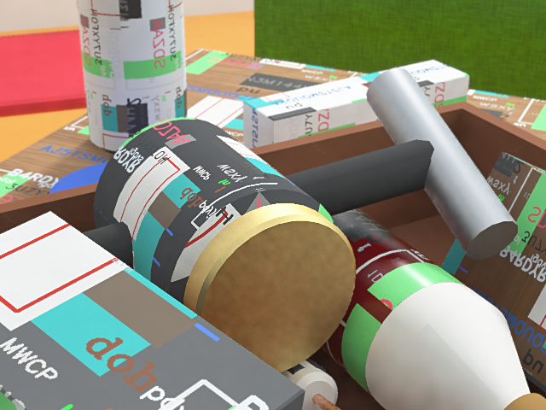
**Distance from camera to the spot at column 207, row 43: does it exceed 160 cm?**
yes

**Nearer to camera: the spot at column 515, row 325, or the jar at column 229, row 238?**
the jar at column 229, row 238

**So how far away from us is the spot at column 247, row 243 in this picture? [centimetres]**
~38.5 cm

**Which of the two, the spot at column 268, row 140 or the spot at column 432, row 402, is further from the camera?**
the spot at column 268, row 140

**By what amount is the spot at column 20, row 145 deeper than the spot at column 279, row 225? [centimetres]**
~234.5 cm

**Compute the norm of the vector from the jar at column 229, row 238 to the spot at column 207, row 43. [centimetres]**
~325.2 cm

